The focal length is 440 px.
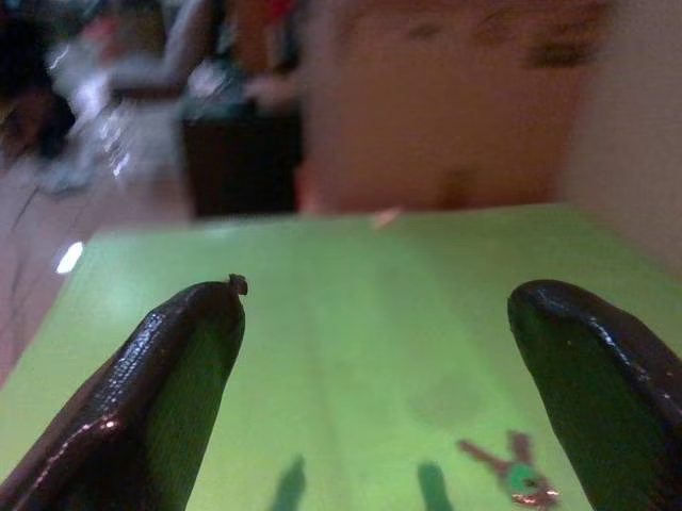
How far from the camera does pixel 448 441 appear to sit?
0.293 metres

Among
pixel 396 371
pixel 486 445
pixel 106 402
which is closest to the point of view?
pixel 106 402

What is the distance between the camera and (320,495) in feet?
0.851

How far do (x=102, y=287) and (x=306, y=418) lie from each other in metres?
0.258

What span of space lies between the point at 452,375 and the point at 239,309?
28.1 centimetres

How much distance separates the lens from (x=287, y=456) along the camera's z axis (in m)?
0.280

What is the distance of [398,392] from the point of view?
1.074ft

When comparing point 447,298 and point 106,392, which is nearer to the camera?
point 106,392

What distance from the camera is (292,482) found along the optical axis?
266 mm

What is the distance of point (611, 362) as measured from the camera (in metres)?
0.068

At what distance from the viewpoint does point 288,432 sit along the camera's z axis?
0.966 ft

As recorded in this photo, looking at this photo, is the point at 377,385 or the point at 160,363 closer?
the point at 160,363

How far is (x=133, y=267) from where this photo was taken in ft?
1.490

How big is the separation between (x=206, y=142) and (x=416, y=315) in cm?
64.4

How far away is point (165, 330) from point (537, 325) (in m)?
0.072

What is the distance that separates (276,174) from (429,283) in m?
0.568

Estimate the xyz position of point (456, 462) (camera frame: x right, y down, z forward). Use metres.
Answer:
(0.073, 0.133, 0.280)

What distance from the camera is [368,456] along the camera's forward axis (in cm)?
28.2

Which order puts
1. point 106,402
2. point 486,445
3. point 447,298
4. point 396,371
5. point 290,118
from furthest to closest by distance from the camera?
point 290,118 → point 447,298 → point 396,371 → point 486,445 → point 106,402

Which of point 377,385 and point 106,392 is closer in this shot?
point 106,392

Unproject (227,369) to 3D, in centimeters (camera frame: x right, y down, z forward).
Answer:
(-2.5, 2.4, 9.3)

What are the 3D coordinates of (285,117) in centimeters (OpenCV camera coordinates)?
(-12.0, -28.2, 86.5)
